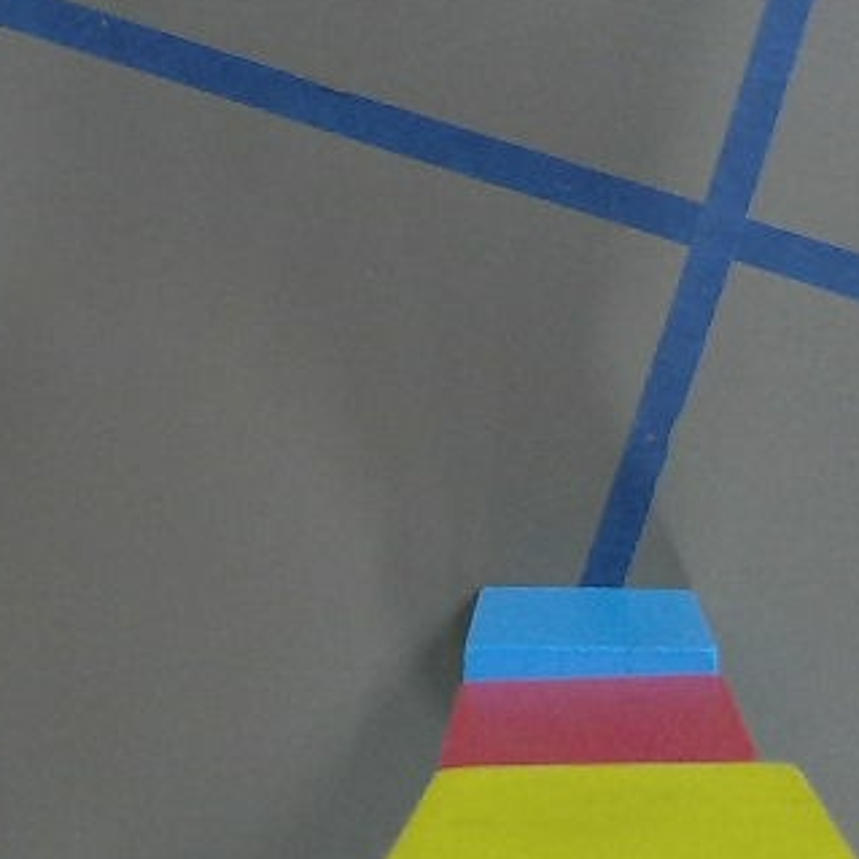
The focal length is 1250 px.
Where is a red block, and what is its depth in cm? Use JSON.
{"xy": [644, 717], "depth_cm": 21.2}
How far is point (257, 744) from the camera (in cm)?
29.2
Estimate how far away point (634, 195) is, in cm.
28.1
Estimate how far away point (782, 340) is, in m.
0.282
